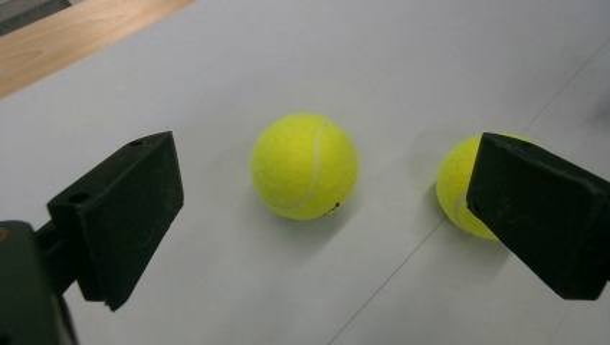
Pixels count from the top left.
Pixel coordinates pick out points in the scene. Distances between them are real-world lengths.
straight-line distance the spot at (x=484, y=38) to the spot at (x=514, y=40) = 0.030 meters
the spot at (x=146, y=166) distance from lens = 0.076 meters
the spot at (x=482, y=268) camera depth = 0.208 meters
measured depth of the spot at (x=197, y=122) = 0.245 meters
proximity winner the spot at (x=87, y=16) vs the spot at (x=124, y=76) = The spot at (x=124, y=76)
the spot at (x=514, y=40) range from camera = 0.304 meters
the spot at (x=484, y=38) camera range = 0.303 meters
